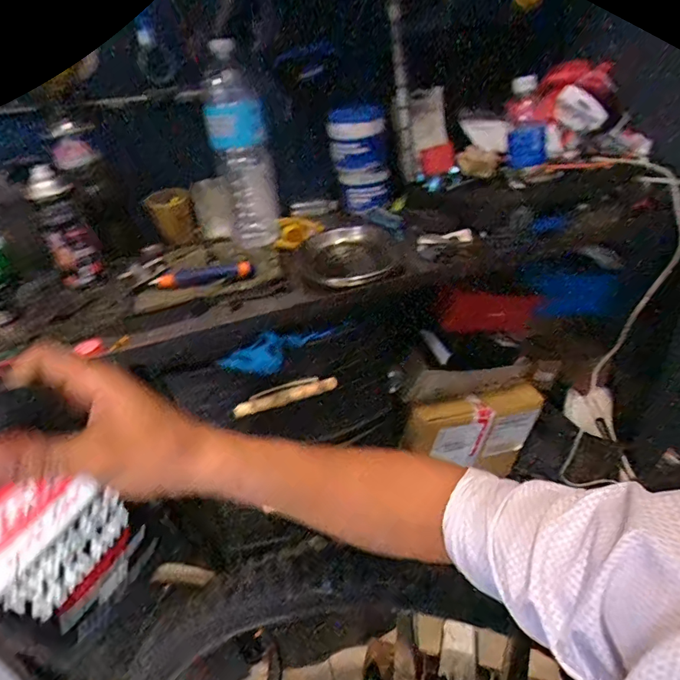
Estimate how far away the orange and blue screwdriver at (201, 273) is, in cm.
68.7
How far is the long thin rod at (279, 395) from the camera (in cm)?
63.1
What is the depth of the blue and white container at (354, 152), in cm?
86.7
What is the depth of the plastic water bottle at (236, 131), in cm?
79.4
